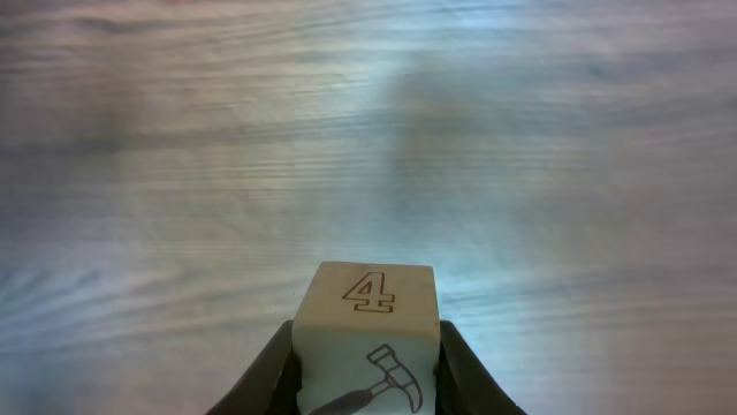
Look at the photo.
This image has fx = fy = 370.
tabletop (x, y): <346, 138>
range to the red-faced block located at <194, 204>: no red-faced block in this image
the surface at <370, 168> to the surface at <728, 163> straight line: 0.171 m
